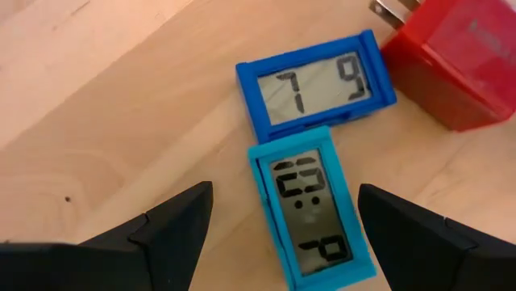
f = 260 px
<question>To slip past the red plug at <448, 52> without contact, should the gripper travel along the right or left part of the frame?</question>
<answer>Left.</answer>
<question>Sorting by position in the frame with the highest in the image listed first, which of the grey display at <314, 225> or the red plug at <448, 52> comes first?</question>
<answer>The red plug.</answer>
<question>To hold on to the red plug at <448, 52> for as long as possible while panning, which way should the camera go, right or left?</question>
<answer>Right.</answer>
